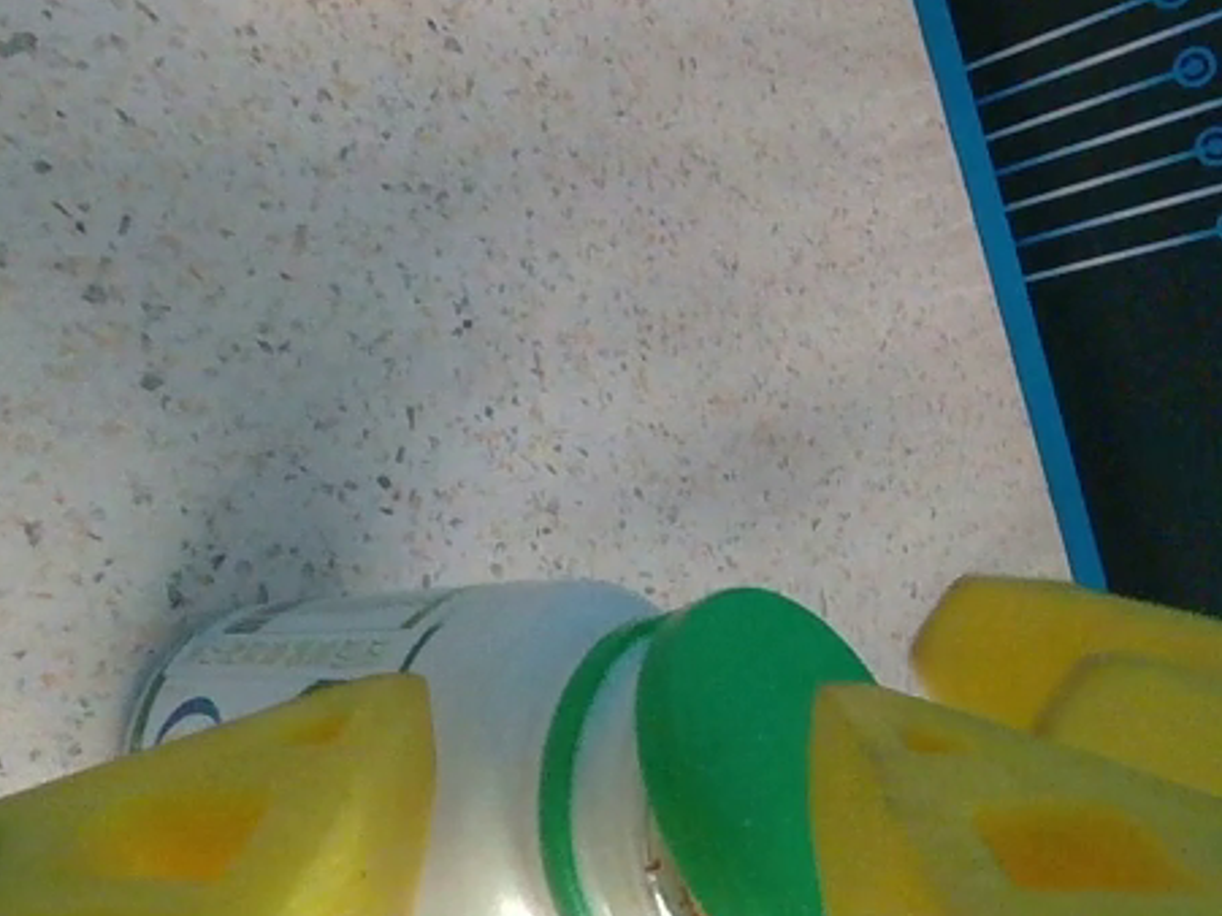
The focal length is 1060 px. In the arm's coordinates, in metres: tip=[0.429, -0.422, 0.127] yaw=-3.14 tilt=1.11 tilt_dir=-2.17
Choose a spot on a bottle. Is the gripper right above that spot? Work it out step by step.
Bottle: pixel (619, 825)
Where the gripper would land: (83, 732)
Gap right in the picture ≈ 0.013 m
Gap up in the picture ≈ -0.008 m
Picture right, in the arm's axes = (cos(yaw), sin(yaw)) = (cos(-3.14), sin(-3.14)) = (-1.000, -0.002)
Picture up, in the arm's axes = (-sin(yaw), cos(yaw)) = (0.002, -1.000)
Move = gap right * picture right + gap up * picture up = 0.013 * (-1.000, -0.002) + (-0.008) * (0.002, -1.000) = (-0.013, 0.008) m
New position = tip + move = (0.429, -0.422) + (-0.013, 0.008) = (0.416, -0.414) m
Distance to move = sqrt((-0.013)^2 + 0.008^2) = 0.015 m
Lined up (within 0.02 m)? 0.015 < 0.02, so yes
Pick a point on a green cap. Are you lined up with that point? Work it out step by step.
Green cap: pixel (732, 673)
Where the gripper would land: (83, 732)
Gap right in the picture ≈ 0.020 m
Gap up in the picture ≈ 0.007 m
Picture right, in the arm's axes = (cos(yaw), sin(yaw)) = (cos(-3.14), sin(-3.14)) = (-1.000, -0.002)
Picture up, in the arm's axes = (-sin(yaw), cos(yaw)) = (0.002, -1.000)
Move = gap right * picture right + gap up * picture up = 0.020 * (-1.000, -0.002) + 0.007 * (0.002, -1.000) = (-0.020, -0.007) m
New position = tip + move = (0.429, -0.422) + (-0.020, -0.007) = (0.409, -0.429) m
Distance to move = sqrt((-0.020)^2 + (-0.007)^2) = 0.021 m
Lined up (within 0.02 m)? 0.021 >= 0.02, so no
